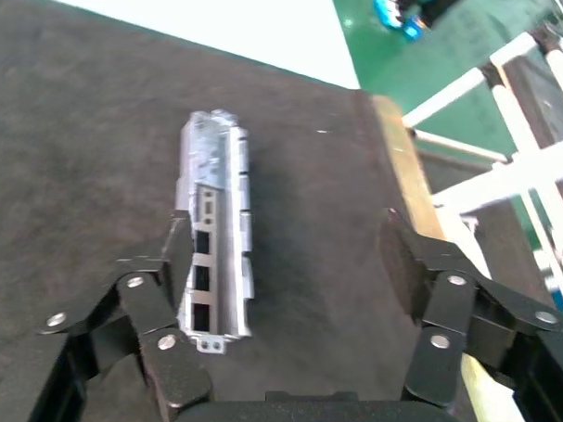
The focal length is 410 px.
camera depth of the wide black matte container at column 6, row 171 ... 0.181 m.
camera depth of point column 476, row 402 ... 0.314 m.
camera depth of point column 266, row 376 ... 0.225 m.
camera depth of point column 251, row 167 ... 0.273 m.
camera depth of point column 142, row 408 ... 0.179 m.
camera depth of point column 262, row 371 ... 0.224 m.
